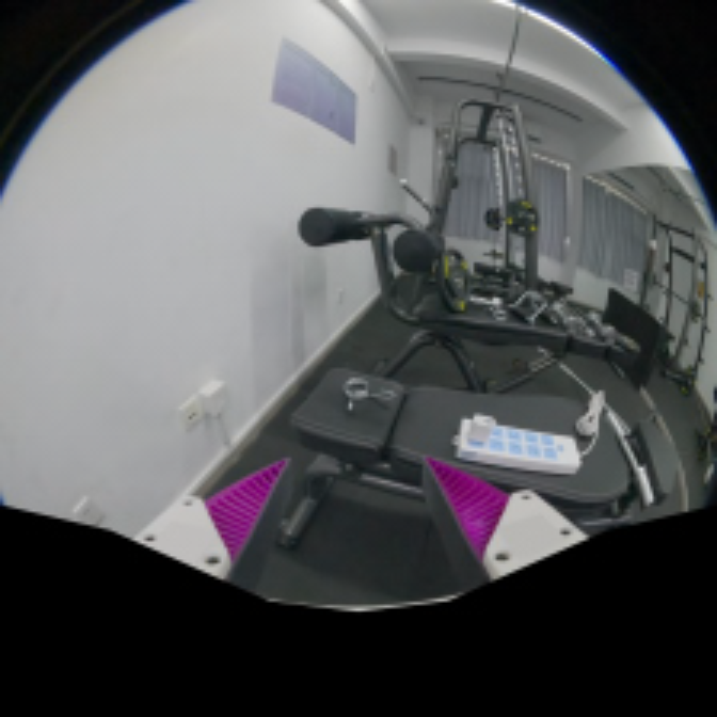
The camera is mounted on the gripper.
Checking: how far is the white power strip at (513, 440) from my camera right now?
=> about 0.510 metres
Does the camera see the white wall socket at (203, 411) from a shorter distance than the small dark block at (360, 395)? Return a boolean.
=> false
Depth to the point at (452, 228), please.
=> about 4.033 metres
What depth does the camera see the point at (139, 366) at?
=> about 0.573 metres
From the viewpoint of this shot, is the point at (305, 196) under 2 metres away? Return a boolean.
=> true
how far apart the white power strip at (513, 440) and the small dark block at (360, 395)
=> about 0.381 metres
